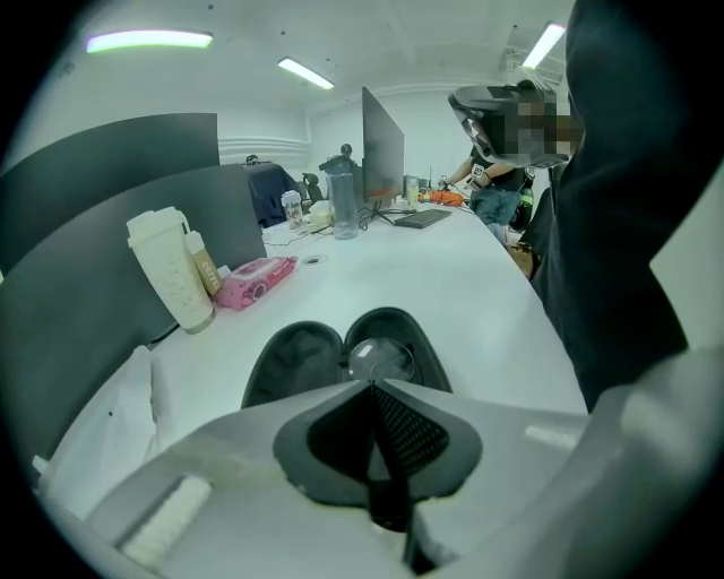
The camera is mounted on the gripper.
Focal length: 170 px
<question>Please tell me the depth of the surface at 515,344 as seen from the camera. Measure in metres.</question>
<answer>Roughly 0.165 m from the viewpoint.</answer>
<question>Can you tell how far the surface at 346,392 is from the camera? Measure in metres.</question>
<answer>Roughly 0.089 m from the viewpoint.</answer>
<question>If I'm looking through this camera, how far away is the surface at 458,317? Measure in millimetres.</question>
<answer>Maybe 217 mm.</answer>
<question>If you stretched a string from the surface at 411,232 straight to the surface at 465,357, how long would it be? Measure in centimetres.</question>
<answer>About 49.6 cm.</answer>
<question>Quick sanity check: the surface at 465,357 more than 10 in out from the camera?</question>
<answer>No</answer>
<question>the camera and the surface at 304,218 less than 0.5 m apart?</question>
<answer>No</answer>
